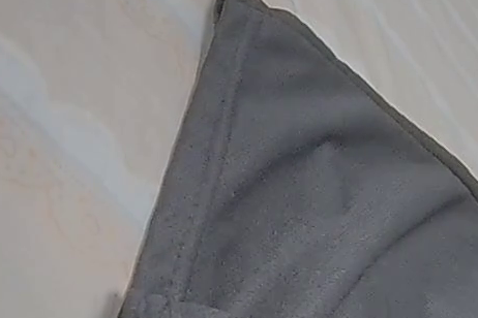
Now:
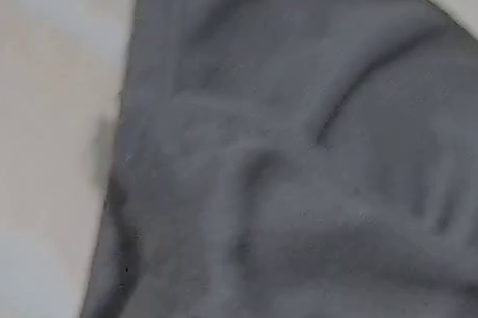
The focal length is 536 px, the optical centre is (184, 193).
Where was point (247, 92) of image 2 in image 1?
[256, 280]
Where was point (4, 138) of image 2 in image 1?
[13, 316]
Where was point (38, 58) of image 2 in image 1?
[63, 225]
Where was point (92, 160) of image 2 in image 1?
out of view
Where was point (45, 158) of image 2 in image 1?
out of view
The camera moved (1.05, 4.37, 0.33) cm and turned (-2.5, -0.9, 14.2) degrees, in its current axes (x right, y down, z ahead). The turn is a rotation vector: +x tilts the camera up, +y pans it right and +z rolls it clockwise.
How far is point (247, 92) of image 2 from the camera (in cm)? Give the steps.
Match in image 1: (256, 280)
Lens distortion: small
With the camera's turn undone = (256, 280) rotated by (2.5, 0.9, -14.2) degrees = (280, 235)
Parallax in y = 235 − 92 = 143 px
Pixels from centre = 235 − 193 = 42 px
Depth = (focal length × move down − pixels from centre × move ahead) / parallax = (536 × 4.37 − 42 × 0.33) / 143 = (2342.32 − 13.86) / 143 = 2328.46 / 143 = 16.3 cm
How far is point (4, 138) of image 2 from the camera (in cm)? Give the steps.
Match in image 1: (13, 316)
Lens distortion: too large to triangulate
Depth by eye ≈ 11.7 cm
